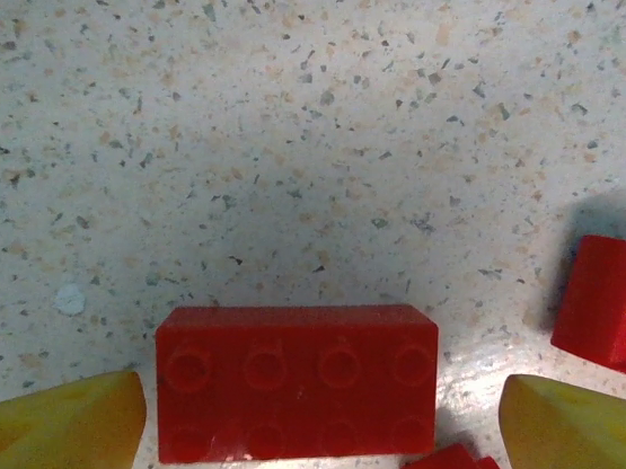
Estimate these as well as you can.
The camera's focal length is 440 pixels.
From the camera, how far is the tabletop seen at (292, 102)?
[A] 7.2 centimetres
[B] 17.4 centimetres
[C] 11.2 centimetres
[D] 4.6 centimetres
C
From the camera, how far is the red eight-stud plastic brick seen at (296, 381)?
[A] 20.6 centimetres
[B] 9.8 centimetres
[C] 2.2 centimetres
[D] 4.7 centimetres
B
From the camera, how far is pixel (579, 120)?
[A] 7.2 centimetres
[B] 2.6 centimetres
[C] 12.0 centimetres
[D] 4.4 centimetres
C
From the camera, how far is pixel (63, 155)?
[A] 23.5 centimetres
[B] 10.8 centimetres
B
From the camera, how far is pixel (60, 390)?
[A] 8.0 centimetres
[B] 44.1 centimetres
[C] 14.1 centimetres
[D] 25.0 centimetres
A
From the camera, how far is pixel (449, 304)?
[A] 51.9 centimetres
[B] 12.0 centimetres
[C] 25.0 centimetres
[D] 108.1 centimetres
B
